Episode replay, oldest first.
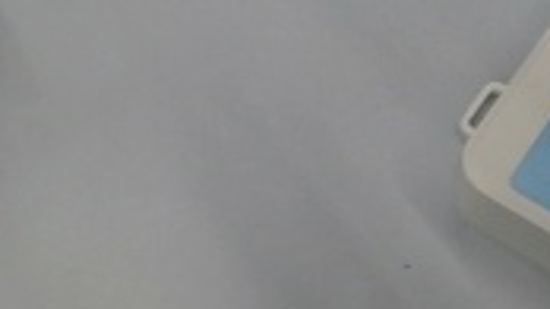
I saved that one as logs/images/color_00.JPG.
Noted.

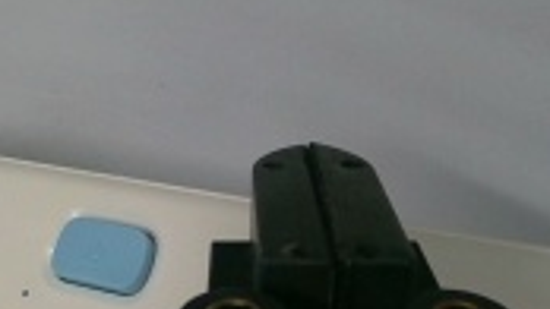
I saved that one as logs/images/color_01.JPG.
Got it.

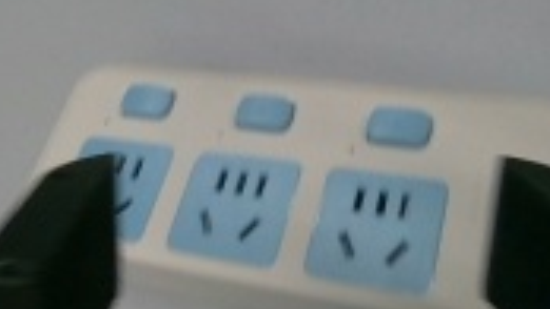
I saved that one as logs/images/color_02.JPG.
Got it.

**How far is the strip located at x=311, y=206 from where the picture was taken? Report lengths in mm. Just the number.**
194

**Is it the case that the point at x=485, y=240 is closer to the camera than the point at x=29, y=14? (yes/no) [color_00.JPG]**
yes

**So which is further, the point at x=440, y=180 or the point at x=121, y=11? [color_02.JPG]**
point at x=121, y=11

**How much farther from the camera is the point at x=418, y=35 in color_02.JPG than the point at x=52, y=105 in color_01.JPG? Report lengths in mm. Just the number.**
82

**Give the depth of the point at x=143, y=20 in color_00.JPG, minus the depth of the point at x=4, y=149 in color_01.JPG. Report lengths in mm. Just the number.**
94

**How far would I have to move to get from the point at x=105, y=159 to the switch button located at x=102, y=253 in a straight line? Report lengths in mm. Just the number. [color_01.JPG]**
47

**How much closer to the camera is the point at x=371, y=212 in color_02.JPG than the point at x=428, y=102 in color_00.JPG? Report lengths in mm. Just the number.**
40

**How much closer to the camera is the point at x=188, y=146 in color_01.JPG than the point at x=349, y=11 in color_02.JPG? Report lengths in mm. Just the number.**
109

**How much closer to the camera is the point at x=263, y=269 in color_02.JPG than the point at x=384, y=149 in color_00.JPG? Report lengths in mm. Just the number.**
36

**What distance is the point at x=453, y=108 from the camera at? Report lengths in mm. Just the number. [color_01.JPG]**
146

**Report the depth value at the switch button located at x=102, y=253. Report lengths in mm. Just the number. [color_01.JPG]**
117

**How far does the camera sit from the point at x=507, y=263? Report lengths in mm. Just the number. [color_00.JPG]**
204

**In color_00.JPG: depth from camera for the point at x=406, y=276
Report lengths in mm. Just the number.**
206

